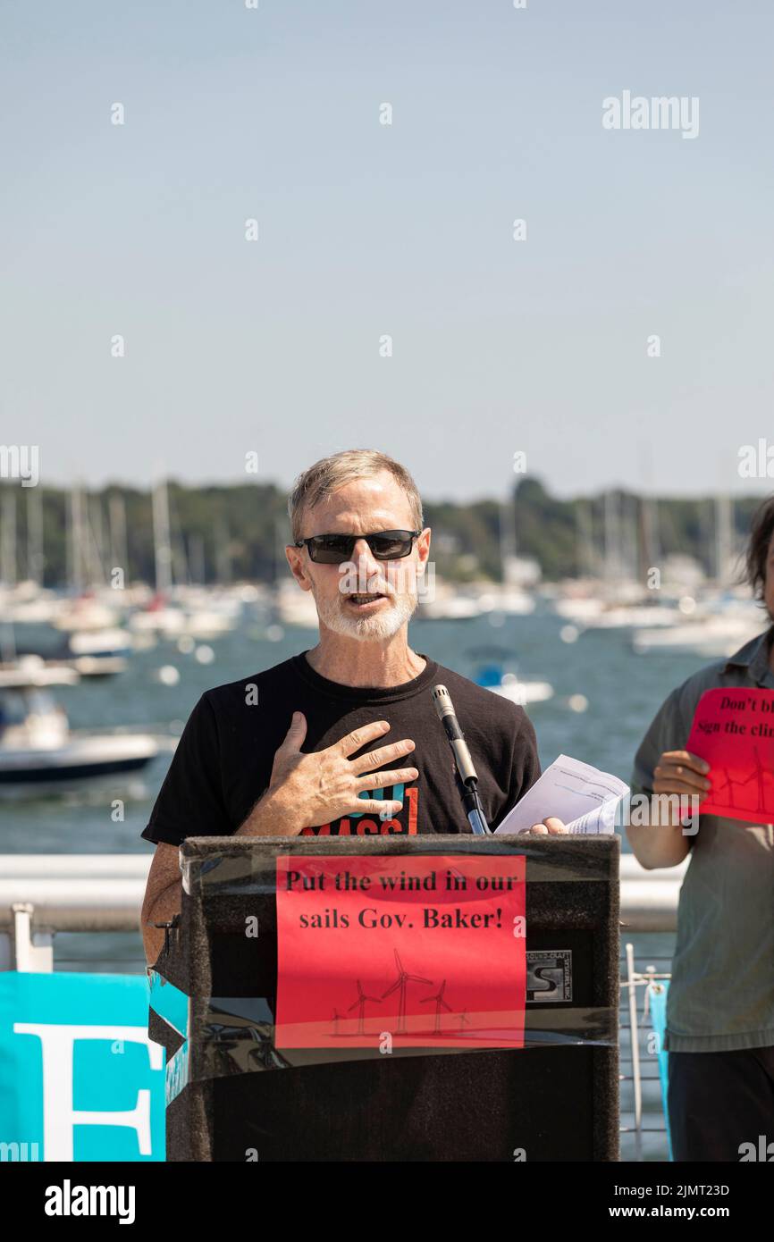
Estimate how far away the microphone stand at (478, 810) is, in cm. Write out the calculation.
Edges: (468, 778), (484, 836)
Actual size across the view ≈ 9.8 cm
Size in pixels = √((484 - 468)² + (836 - 778)²) = 60 px
Focal length ≈ 1450 px
Depth = focal length · actual size / size in pixels = 1450 · 9.8 / 60 = 236.8 cm
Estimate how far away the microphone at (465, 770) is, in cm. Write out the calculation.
Edges: (440, 685), (483, 836)
Actual size across the view ≈ 25.9 cm
Size in pixels = √((483 - 440)² + (836 - 685)²) = 157 px
Depth = focal length · actual size / size in pixels = 1450 · 25.9 / 157 = 239.2 cm
